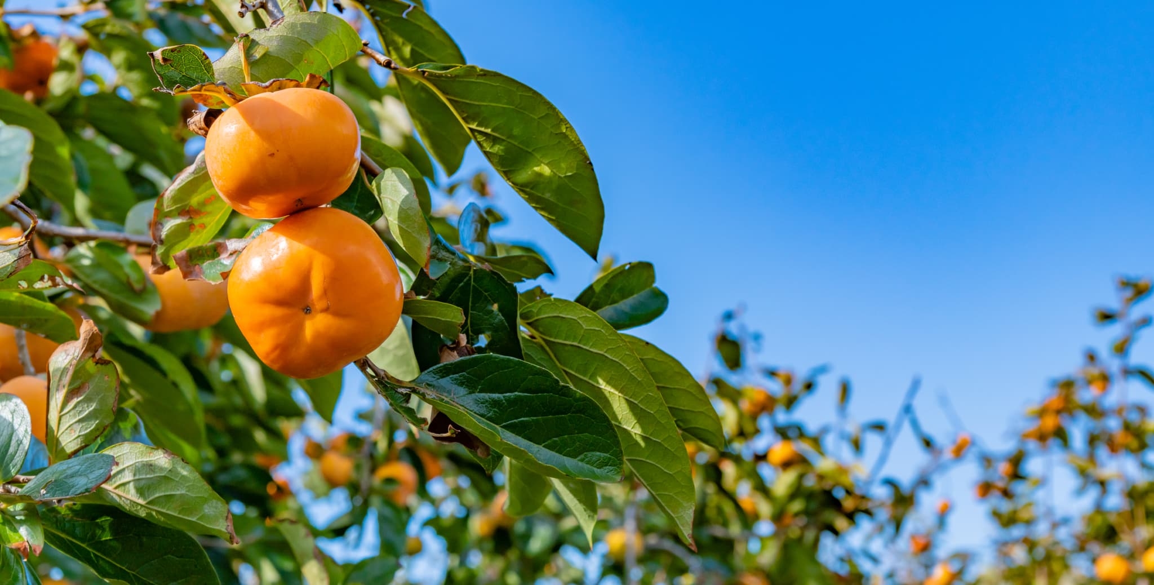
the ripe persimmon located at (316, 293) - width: 6.6 cm
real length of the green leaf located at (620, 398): 13.3 cm
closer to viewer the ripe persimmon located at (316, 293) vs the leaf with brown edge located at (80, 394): the ripe persimmon
